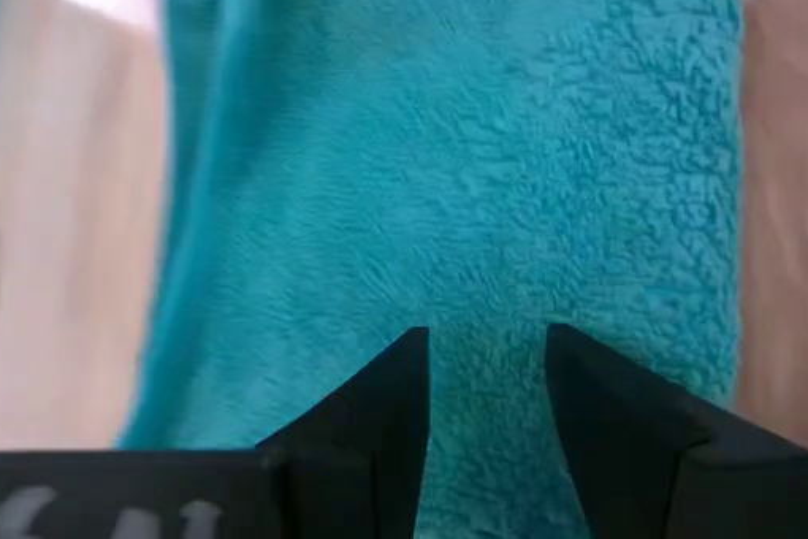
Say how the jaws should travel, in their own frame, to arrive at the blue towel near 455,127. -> Left by 0.5 cm, up by 4.2 cm, forward by 4.0 cm
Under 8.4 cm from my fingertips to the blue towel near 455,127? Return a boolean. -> True
